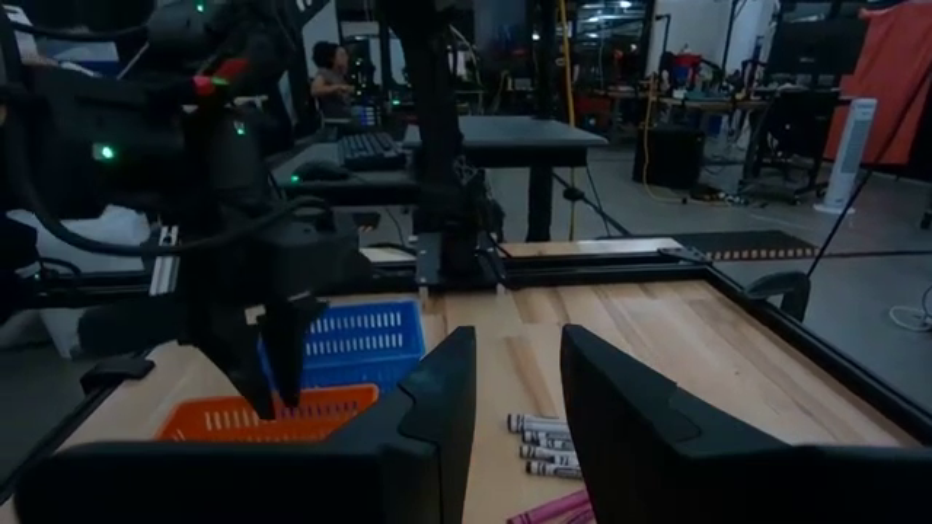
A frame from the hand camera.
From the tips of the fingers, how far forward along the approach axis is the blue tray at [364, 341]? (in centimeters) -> 36 centimeters
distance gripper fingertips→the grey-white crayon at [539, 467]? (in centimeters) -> 30 centimeters
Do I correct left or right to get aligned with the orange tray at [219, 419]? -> Left
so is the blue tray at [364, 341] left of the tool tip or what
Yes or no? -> Yes
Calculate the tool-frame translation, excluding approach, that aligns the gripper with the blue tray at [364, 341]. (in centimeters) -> 13 centimeters left / 20 centimeters down
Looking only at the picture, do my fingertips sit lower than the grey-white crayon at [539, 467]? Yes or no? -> No
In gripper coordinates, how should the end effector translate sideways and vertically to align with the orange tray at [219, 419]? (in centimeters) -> 21 centimeters left / 19 centimeters down
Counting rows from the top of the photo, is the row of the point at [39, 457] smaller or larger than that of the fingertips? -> Larger
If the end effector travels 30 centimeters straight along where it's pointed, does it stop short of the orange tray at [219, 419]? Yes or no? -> No
